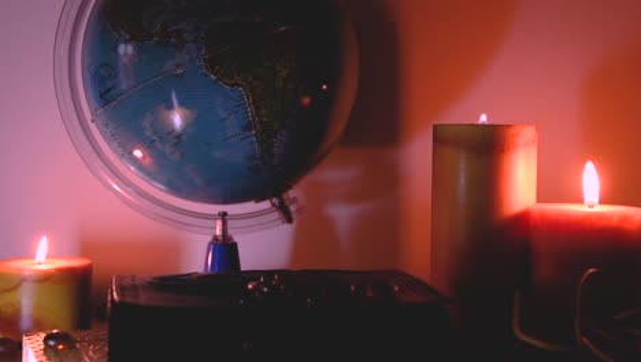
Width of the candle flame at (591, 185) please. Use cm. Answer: 0.9
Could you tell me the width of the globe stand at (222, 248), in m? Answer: 0.021
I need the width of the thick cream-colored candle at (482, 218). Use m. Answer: 0.062
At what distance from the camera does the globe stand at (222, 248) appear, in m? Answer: 0.796
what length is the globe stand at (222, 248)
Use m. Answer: 0.042
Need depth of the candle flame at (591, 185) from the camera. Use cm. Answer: 77.5
